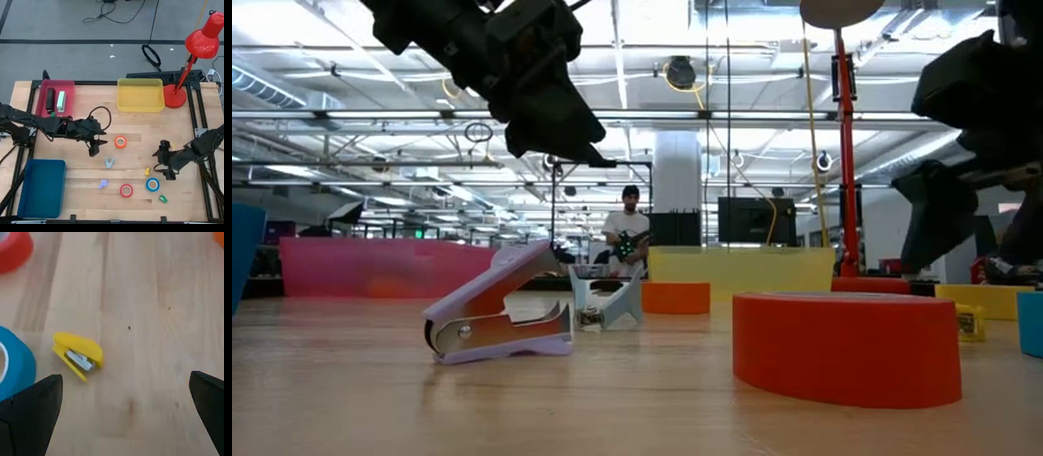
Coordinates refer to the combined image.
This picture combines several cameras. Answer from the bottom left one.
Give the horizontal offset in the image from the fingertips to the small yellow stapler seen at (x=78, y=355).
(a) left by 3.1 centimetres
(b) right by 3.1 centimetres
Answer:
(a) left by 3.1 centimetres
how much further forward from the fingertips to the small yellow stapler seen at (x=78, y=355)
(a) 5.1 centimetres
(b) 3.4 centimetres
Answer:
(b) 3.4 centimetres
